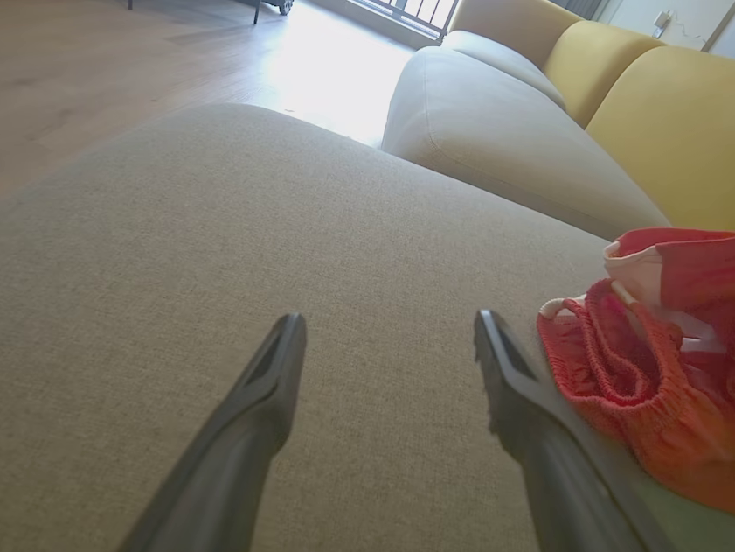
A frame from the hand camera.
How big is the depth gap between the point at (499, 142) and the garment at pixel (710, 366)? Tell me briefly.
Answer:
21.1 in more distance.
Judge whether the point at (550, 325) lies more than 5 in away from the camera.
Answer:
Yes.
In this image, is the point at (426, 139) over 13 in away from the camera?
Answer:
Yes.
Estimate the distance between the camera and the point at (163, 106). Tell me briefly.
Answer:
Roughly 49.2 in.
